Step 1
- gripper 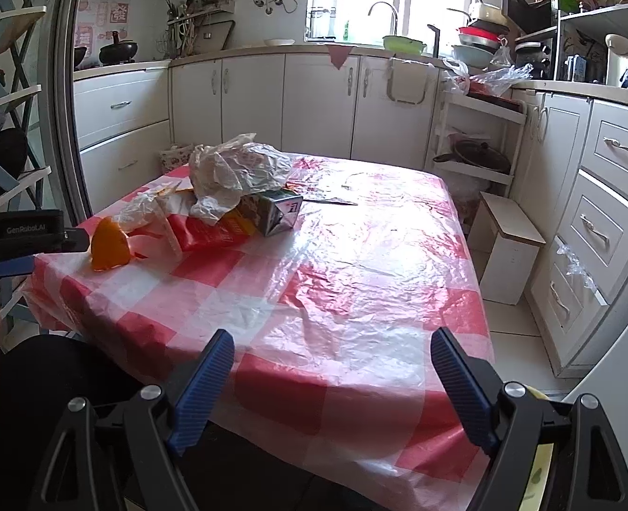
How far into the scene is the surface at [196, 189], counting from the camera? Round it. Looks like 30 cm.
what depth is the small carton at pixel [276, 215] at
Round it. Close to 29 cm.
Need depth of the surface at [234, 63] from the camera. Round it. I'd say 123 cm.
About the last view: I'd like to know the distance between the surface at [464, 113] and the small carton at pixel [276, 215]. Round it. 121 cm
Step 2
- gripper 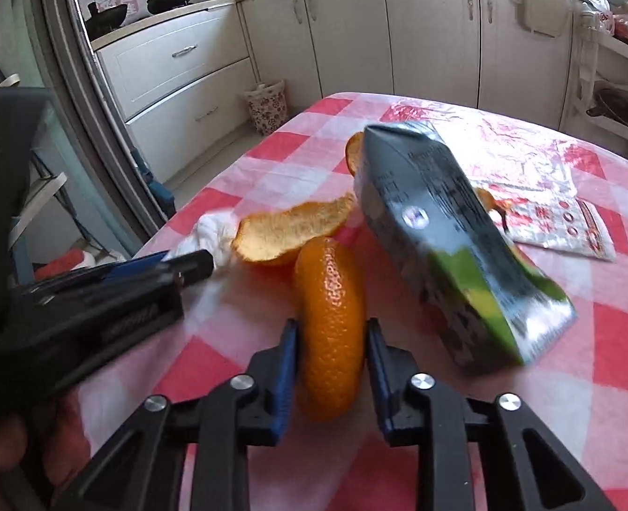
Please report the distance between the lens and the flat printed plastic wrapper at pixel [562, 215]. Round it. 16 cm.
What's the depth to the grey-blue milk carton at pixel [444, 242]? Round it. I'd say 10 cm.
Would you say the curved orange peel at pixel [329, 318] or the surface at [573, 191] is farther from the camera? Farther: the surface at [573, 191]
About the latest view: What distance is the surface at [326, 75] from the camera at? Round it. Approximately 116 cm.
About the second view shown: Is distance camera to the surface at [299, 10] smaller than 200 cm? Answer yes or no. yes
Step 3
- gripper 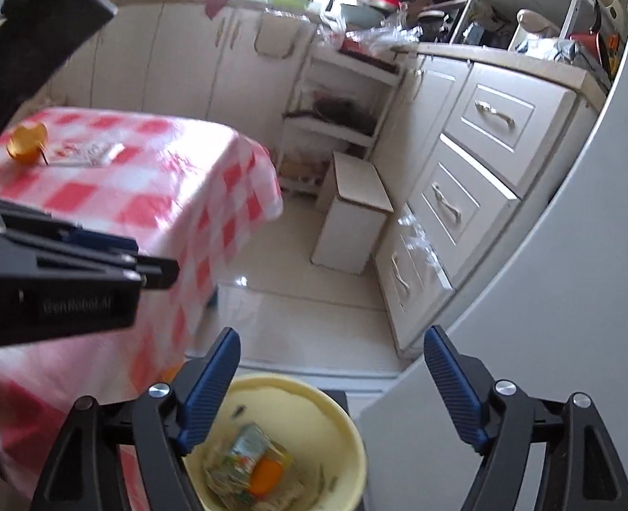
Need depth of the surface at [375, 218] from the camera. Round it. Somewhere near 83 cm.
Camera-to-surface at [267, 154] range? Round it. The surface at [267, 154] sits about 60 cm away.
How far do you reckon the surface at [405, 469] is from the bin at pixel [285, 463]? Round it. Looks like 19 cm.
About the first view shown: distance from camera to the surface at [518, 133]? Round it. Roughly 89 cm from the viewpoint.
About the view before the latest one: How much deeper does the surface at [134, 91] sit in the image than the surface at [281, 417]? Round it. 74 cm.
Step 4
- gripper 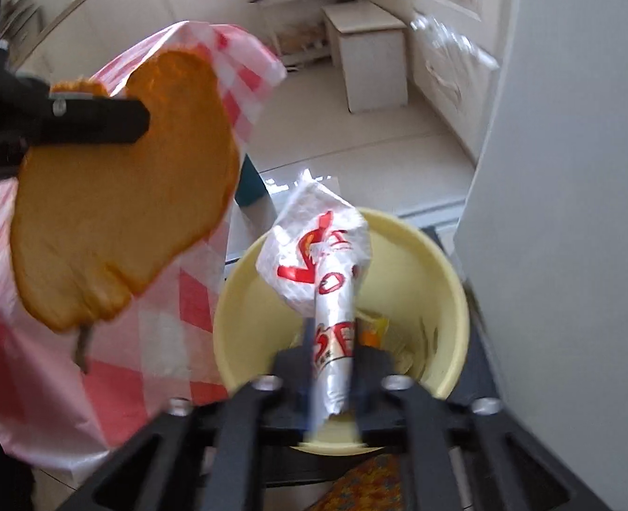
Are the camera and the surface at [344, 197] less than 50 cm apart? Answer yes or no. no
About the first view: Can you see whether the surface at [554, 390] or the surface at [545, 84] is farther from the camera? The surface at [545, 84] is further away.
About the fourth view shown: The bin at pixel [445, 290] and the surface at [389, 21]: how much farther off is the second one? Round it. by 32 cm
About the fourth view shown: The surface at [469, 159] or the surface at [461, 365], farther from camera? That would be the surface at [469, 159].
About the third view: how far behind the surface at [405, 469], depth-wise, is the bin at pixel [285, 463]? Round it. Roughly 6 cm.
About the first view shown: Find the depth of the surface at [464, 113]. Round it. Roughly 106 cm.
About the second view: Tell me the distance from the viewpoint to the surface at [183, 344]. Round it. 15 cm, roughly.
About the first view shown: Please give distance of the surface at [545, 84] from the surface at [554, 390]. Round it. approx 103 cm
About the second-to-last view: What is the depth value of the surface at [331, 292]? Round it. The surface at [331, 292] sits about 86 cm away.
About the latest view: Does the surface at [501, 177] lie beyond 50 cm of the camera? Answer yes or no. no
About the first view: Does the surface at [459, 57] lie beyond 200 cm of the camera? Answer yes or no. no
